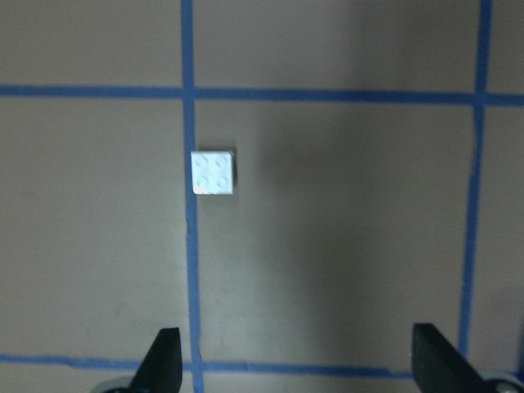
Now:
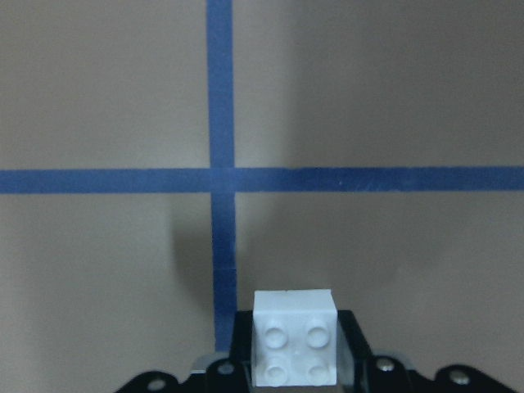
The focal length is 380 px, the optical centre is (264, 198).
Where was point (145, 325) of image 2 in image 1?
[150, 174]
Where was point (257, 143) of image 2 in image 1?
[208, 80]
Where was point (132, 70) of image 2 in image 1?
[149, 43]
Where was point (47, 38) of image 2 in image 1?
[110, 27]
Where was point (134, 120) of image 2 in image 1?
[149, 67]
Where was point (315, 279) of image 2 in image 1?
[237, 151]
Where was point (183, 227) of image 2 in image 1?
[171, 122]
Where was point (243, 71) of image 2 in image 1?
[202, 45]
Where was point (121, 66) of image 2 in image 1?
[144, 41]
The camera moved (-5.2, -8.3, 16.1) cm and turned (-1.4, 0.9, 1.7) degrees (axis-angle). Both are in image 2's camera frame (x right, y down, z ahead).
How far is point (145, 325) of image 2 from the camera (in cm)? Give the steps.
In image 1: (150, 174)
Lens distortion: small
With the camera's turn undone = (150, 174) rotated by (1.4, -0.9, -1.7) degrees = (142, 168)
Disparity in y = 168 - 325 = -157 px
Pixels from centre = 168 - 198 = -30 px
Depth = (focal length * move down - pixels from centre * move ahead) / disparity = (380 * (-8.3) - (-30) * 16.1) / (-157) = (-3154 - (-483)) / (-157) = -2671 / (-157) = 17.0 cm
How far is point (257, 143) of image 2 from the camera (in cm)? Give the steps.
In image 1: (208, 80)
Lens distortion: small
With the camera's turn undone = (208, 80) rotated by (1.4, -0.9, -1.7) degrees = (198, 71)
Disparity in y = 71 - 143 = -72 px
Pixels from centre = 71 - 198 = -127 px
Depth = (focal length * move down - pixels from centre * move ahead) / disparity = (380 * (-8.3) - (-127) * 16.1) / (-72) = (-3154 - (-2044.7)) / (-72) = -1109.3 / (-72) = 15.4 cm
